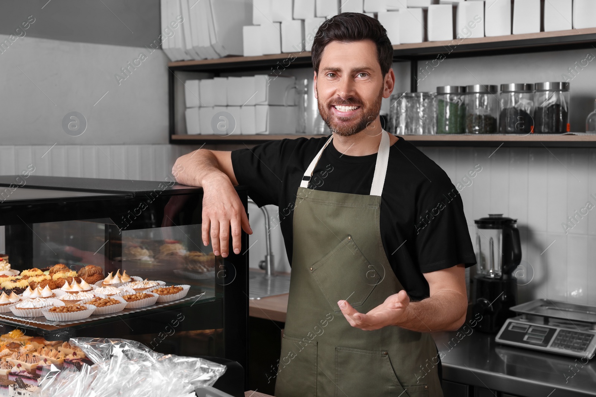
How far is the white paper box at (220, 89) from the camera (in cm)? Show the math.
Edge pixels: (220, 77), (220, 105)
Real size ≈ 14.3 cm
Size in the image = 105 - 77 = 28 px
Focal length ≈ 620 px
Depth = focal length * real size / size in the image = 620 * 14.3 / 28 = 316.6 cm
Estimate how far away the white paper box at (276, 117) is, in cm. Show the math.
Edge pixels: (255, 119), (296, 119)
Real size ≈ 19.8 cm
Size in the image = 296 - 255 = 41 px
Depth = focal length * real size / size in the image = 620 * 19.8 / 41 = 299.4 cm
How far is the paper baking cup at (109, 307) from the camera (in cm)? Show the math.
Edge pixels: (93, 311), (127, 302)
Real size ≈ 6.4 cm
Size in the image = sqrt((127 - 93)^2 + (311 - 302)^2) = 35 px
Depth = focal length * real size / size in the image = 620 * 6.4 / 35 = 113.4 cm
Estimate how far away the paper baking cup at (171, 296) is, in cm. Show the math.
Edge pixels: (151, 292), (190, 286)
Real size ≈ 7.6 cm
Size in the image = sqrt((190 - 151)^2 + (292 - 286)^2) = 39 px
Depth = focal length * real size / size in the image = 620 * 7.6 / 39 = 120.8 cm
